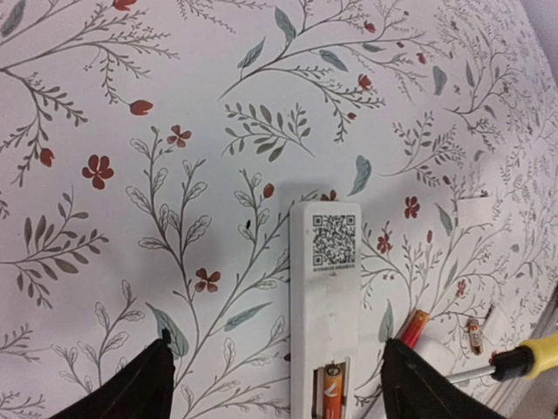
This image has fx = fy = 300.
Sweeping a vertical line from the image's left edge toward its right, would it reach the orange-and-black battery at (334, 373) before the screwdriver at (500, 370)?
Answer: Yes.
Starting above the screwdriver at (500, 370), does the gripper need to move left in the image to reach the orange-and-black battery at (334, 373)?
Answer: Yes.
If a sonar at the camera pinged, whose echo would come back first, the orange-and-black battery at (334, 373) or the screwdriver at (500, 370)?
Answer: The screwdriver.
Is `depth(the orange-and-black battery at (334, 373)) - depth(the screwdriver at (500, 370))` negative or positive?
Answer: Positive.
